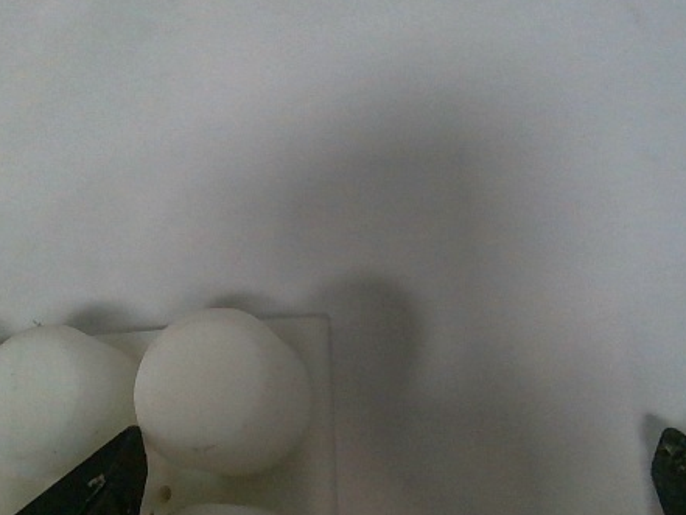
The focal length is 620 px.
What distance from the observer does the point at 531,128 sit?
0.120 m

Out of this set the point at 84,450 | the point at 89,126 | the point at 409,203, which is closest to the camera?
the point at 84,450

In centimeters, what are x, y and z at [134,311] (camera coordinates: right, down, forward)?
(-4.1, 1.1, 12.1)

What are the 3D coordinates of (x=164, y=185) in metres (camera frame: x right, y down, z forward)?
(-0.038, -0.015, 0.132)

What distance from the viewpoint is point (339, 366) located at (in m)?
0.108

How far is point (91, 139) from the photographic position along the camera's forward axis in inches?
5.55

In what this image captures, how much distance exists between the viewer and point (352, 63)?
0.134 metres

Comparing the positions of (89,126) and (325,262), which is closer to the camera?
(325,262)

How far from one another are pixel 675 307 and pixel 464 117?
0.052 metres

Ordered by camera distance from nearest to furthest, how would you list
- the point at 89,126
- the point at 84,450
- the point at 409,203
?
1. the point at 84,450
2. the point at 409,203
3. the point at 89,126

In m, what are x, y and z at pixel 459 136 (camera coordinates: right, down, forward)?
(0.022, -0.023, 0.122)

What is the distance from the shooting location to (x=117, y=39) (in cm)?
15.1

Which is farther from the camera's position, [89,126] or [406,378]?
[89,126]

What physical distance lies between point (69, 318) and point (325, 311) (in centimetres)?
5.3

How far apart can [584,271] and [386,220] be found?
0.036 meters

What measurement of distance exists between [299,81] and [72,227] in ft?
0.189

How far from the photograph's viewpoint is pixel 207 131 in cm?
13.5

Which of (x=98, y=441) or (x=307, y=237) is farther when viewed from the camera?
(x=307, y=237)

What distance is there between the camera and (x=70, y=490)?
0.080 m

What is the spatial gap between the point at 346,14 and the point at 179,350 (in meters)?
0.084

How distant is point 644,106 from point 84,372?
11.0cm

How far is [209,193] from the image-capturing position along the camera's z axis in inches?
5.09

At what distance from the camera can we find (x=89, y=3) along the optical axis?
0.514 feet
